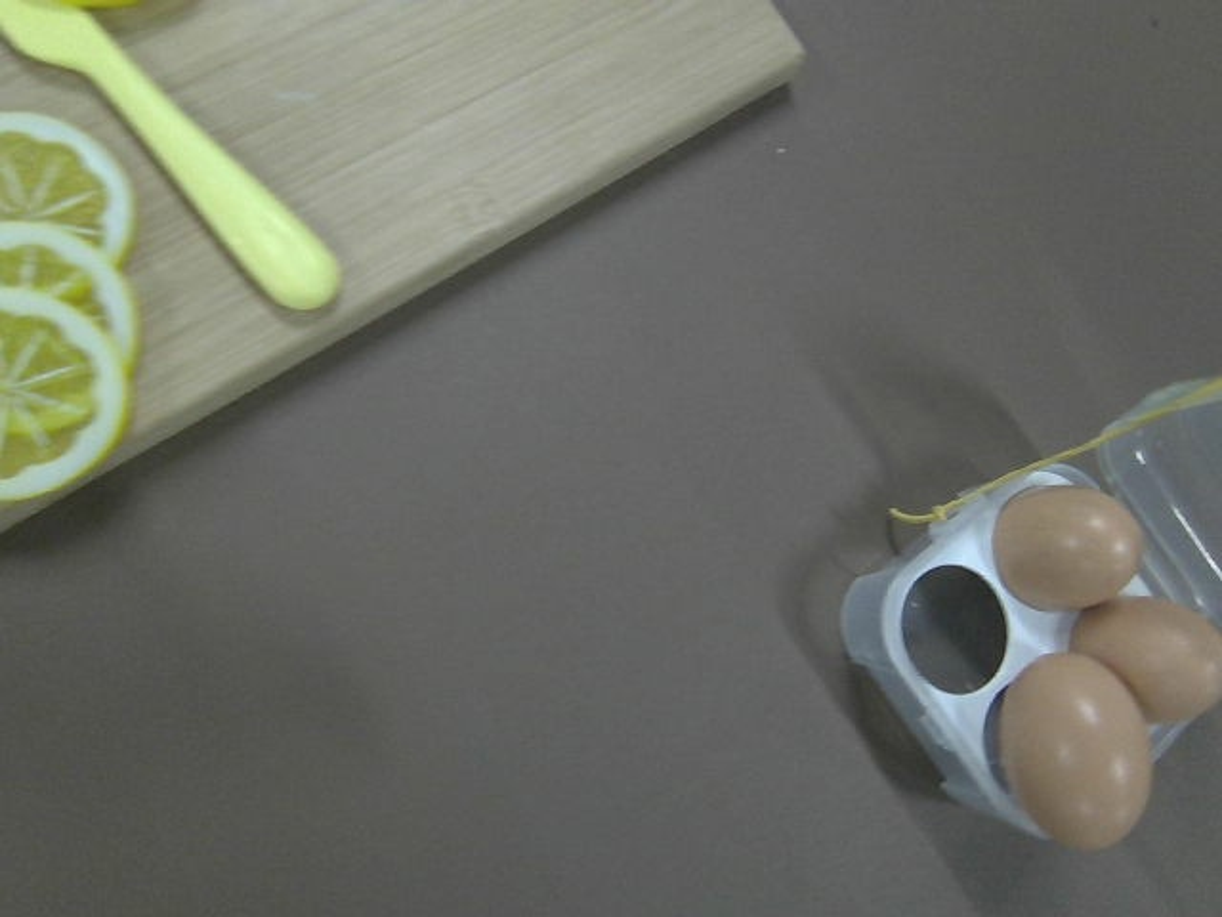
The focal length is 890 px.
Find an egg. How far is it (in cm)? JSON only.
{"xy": [1072, 730], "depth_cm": 26.5}
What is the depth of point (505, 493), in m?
0.295
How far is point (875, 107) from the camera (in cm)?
35.9
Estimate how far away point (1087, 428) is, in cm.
35.8
